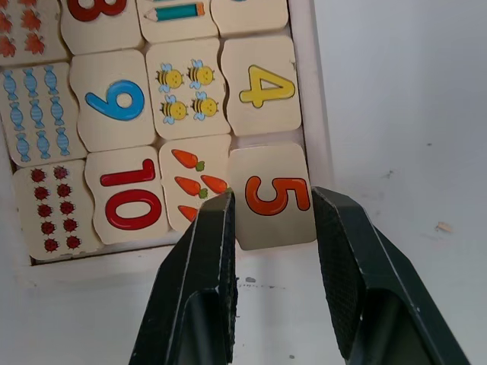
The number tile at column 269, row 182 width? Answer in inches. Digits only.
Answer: 1.0
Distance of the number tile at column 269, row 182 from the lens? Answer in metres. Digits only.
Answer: 0.100
